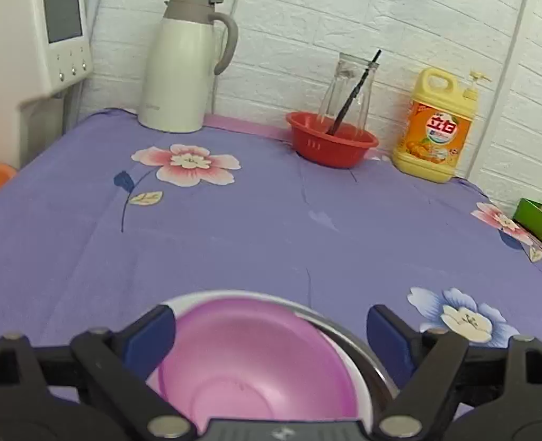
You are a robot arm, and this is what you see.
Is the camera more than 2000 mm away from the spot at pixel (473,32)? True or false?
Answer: false
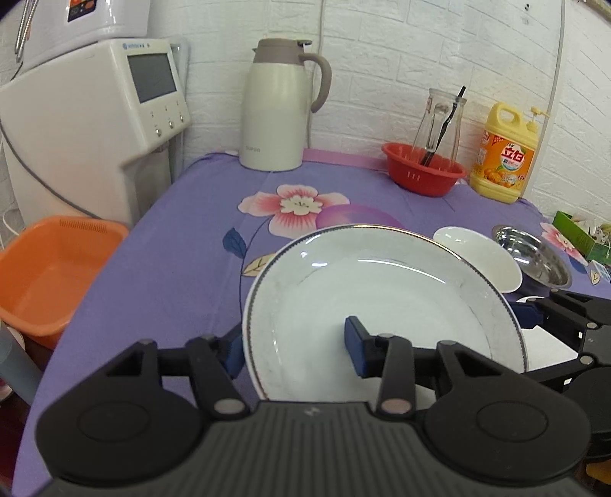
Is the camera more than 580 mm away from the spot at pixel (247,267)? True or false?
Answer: false
